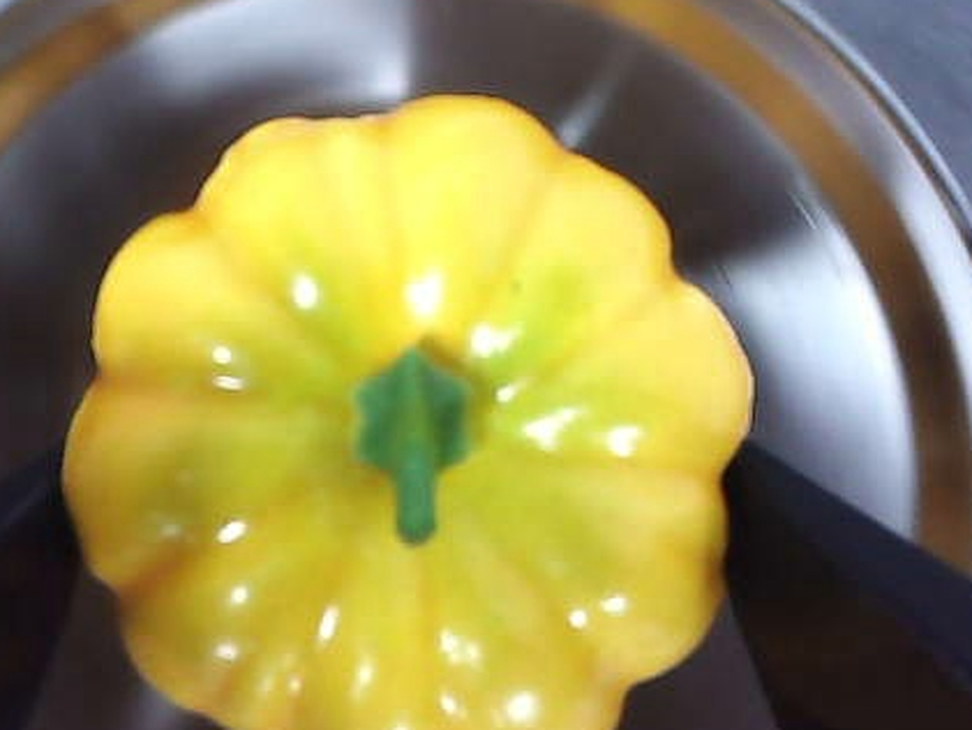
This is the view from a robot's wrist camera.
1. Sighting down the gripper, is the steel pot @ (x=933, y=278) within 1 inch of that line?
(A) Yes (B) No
(B)
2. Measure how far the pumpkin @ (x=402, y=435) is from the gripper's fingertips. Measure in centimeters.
2.2 centimeters
